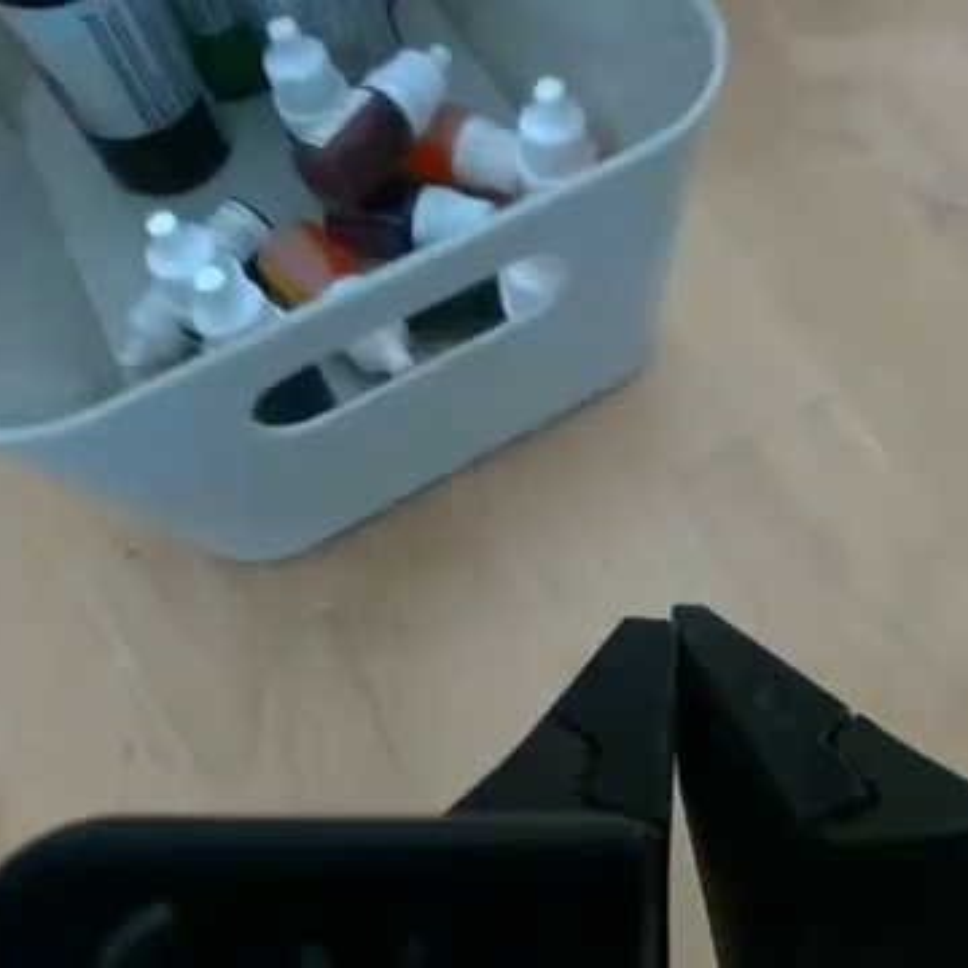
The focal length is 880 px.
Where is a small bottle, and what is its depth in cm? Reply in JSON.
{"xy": [410, 216], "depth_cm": 20.3}
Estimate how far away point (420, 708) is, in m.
0.183
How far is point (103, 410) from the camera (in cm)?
12.6
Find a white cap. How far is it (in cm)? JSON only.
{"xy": [560, 151], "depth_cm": 18.5}
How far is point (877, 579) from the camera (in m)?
0.189
